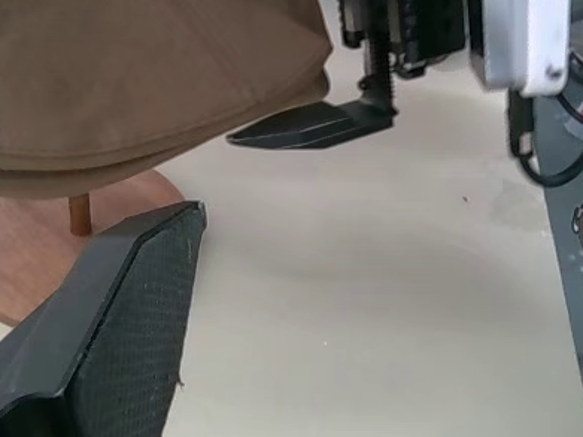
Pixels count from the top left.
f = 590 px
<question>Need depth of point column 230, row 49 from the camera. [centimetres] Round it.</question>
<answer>roughly 22cm</answer>
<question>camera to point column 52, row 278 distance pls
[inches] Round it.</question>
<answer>roughly 13in</answer>
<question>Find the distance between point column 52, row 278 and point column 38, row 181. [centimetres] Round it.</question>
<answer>roughly 15cm</answer>
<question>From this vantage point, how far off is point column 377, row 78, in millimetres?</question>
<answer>roughly 264mm</answer>
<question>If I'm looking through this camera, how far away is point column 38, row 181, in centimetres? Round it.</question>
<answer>roughly 20cm</answer>
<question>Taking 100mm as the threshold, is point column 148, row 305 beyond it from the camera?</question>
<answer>nope</answer>
